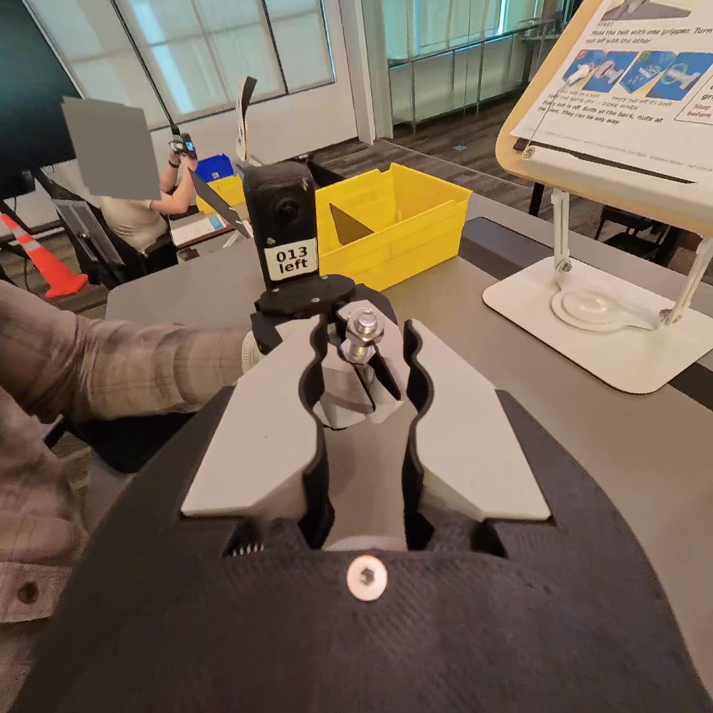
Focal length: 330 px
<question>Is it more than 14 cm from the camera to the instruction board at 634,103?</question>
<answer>yes</answer>
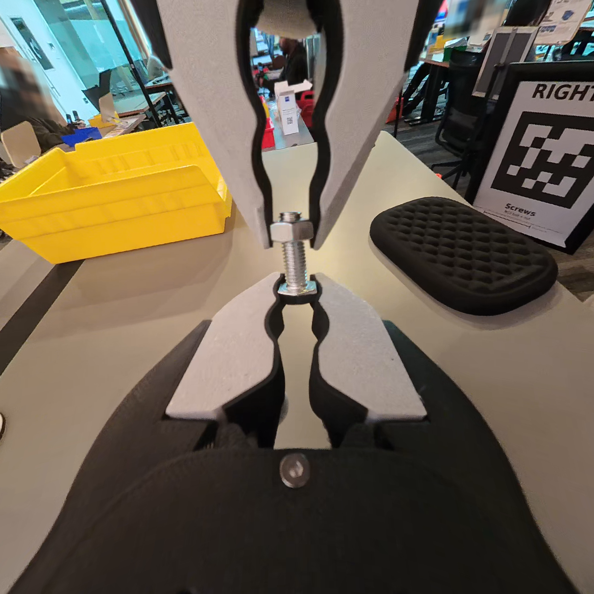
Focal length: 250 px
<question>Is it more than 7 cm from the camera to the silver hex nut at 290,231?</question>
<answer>yes</answer>
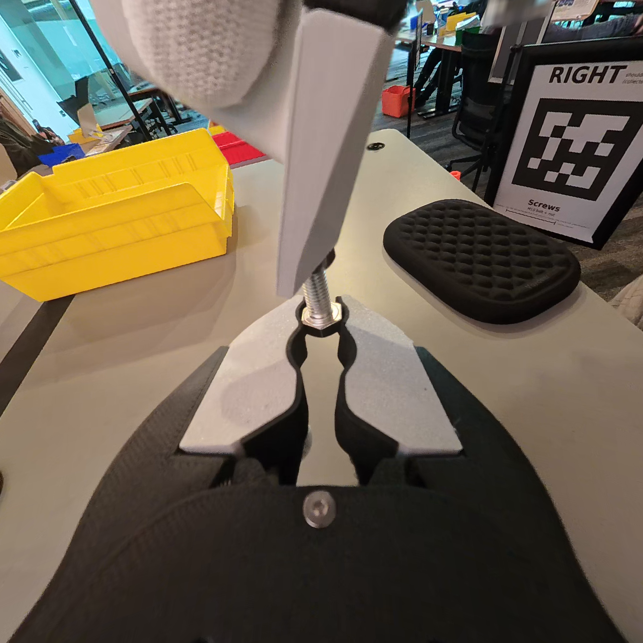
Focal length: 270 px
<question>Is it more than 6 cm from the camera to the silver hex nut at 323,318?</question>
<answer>yes</answer>
